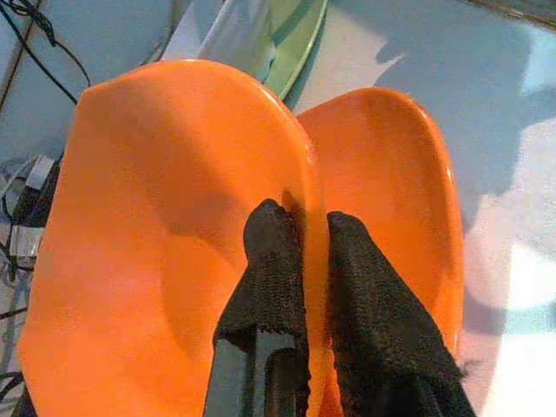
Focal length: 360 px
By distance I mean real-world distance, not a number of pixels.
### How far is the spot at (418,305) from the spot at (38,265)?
About 8.7 in apart.

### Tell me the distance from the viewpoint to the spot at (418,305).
The spot at (418,305) sits about 2.6 in away.

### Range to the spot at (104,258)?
Its depth is about 8.4 in.

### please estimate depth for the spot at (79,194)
Looks like 8.1 in.

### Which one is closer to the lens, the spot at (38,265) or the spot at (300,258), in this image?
It's the spot at (300,258).

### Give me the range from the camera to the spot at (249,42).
Roughly 10.0 in.

